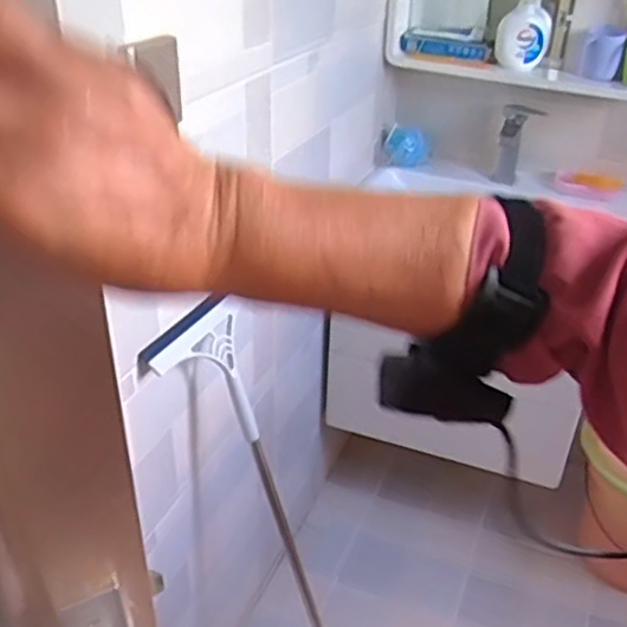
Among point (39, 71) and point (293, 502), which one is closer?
point (39, 71)

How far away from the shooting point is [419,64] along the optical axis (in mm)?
1701

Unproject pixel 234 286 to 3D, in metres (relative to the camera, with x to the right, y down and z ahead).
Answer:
(-0.032, -0.011, 0.299)

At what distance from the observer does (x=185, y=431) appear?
1.152 metres

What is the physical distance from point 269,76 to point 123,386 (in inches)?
21.48

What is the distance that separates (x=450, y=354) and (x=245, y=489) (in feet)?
3.736

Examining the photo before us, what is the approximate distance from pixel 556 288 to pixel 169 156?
178 mm

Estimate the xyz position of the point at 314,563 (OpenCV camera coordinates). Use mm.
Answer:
(3, 771, 2163)

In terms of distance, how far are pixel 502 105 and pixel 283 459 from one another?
1.120m

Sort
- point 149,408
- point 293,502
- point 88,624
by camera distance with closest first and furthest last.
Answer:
point 88,624 → point 149,408 → point 293,502

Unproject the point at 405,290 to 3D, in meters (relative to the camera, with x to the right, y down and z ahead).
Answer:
(0.041, -0.010, 0.311)

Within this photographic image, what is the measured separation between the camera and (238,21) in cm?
106.8

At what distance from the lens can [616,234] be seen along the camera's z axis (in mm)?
333

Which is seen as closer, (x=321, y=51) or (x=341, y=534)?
(x=321, y=51)

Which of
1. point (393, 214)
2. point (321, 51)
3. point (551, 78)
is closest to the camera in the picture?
point (393, 214)

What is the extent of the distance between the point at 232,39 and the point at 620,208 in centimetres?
126.7

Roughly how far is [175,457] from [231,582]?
0.442 metres

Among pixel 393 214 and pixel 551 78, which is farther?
pixel 551 78

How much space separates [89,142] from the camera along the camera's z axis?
10.07 inches

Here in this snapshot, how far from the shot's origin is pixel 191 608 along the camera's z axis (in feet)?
4.565

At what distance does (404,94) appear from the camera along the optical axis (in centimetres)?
179.6

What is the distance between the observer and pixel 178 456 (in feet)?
3.765

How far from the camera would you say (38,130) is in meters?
0.247
